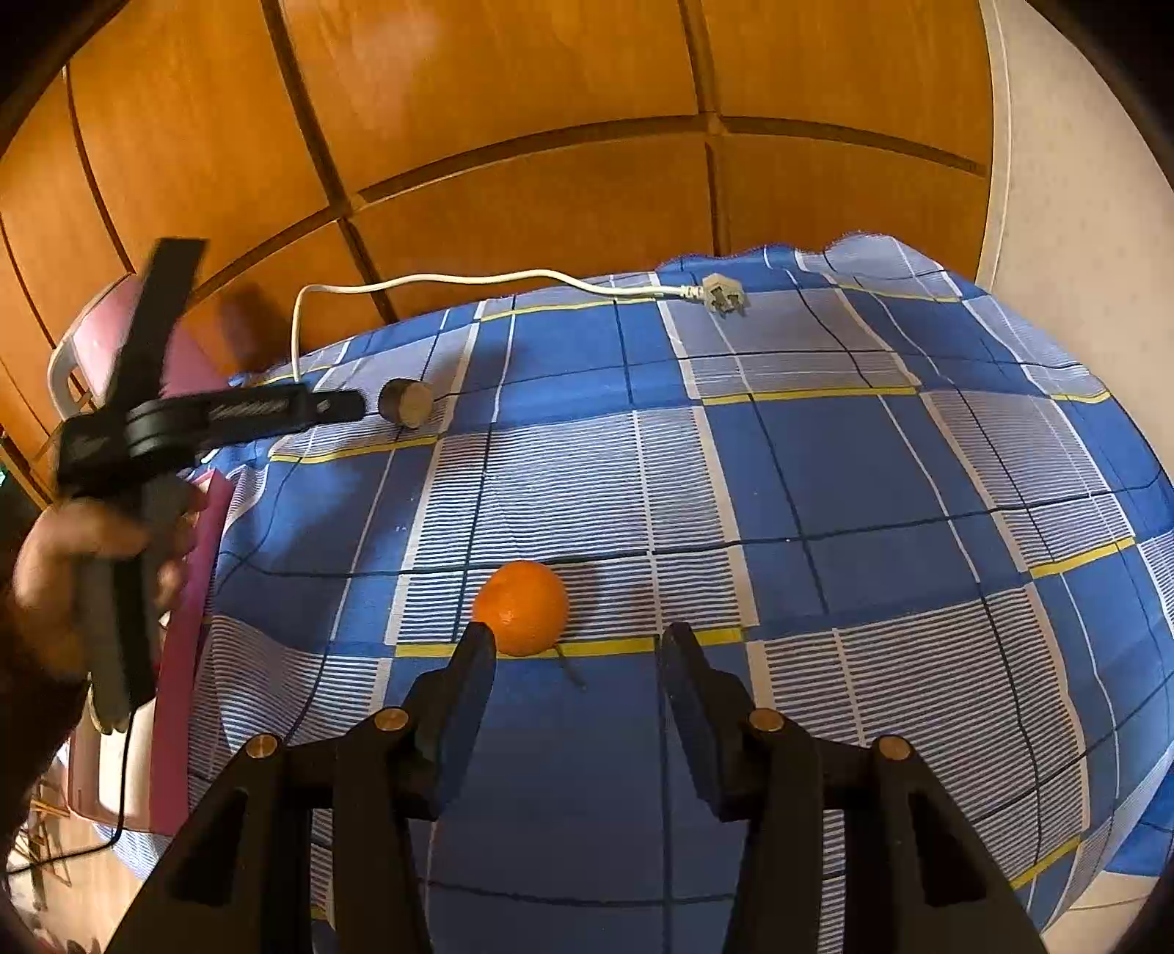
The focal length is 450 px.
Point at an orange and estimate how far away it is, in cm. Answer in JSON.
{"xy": [519, 601], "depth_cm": 17.5}
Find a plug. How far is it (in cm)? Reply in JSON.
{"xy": [723, 296], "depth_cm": 33.3}
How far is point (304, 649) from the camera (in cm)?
21.1
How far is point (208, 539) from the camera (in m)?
0.264
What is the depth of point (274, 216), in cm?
34.1
